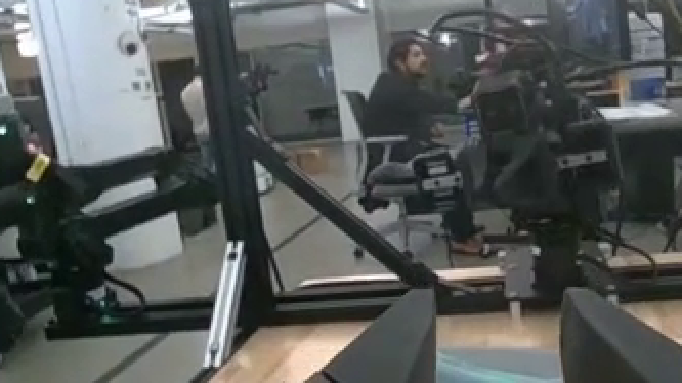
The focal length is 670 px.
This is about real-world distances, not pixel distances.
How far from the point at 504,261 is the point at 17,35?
16.636 feet

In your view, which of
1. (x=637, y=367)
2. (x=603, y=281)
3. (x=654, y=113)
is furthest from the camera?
(x=654, y=113)

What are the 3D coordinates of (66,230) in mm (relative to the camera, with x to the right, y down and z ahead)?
(-327, 48, 856)

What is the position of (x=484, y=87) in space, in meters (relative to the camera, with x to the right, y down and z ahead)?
(0.134, -0.097, 0.609)

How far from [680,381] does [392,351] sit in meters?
0.033

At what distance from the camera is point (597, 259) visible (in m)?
0.727

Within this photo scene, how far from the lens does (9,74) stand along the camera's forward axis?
16.693 feet

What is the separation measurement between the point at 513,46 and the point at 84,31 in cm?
401.7

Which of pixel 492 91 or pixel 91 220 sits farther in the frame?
pixel 91 220

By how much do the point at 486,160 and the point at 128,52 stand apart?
4064mm

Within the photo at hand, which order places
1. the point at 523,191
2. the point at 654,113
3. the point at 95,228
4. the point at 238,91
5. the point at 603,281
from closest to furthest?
1. the point at 523,191
2. the point at 603,281
3. the point at 238,91
4. the point at 95,228
5. the point at 654,113

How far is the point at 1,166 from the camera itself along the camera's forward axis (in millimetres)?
861

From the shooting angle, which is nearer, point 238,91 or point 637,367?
point 637,367

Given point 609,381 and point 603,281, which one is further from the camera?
point 603,281

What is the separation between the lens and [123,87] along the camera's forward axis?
169.40 inches

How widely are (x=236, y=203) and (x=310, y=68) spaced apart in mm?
4399

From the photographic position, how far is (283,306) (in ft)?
2.749

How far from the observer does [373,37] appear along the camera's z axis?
4.959 metres

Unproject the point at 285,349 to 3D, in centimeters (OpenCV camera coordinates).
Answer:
(-5.7, 17.2, 73.7)

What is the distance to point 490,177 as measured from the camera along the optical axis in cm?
59.8

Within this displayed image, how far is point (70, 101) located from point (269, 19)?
1.577 metres

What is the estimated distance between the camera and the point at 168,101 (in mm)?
4917

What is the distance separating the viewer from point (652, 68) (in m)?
1.458
